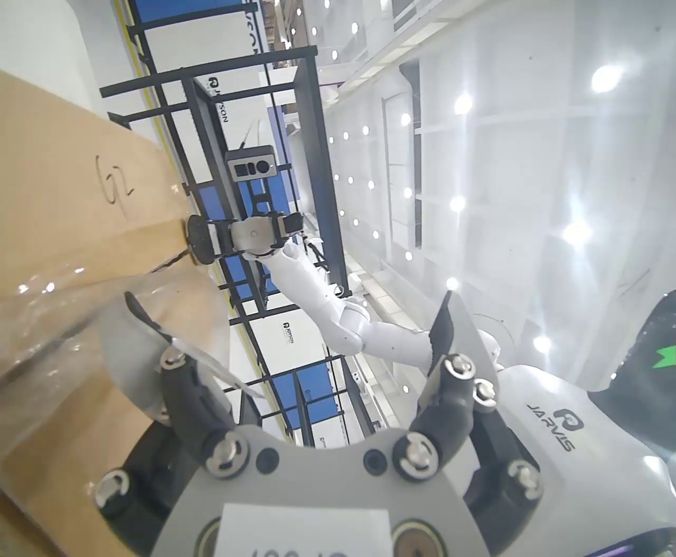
1. Along the viewing direction, how far away is the spot at column 234, row 478?
approximately 5.6 centimeters
2. How far back from the lens is the spot at column 209, row 246?
approximately 30.7 centimeters
3. Please tell me the depth of the spot at column 523, row 153 as seen from the camera.
approximately 356.6 centimeters
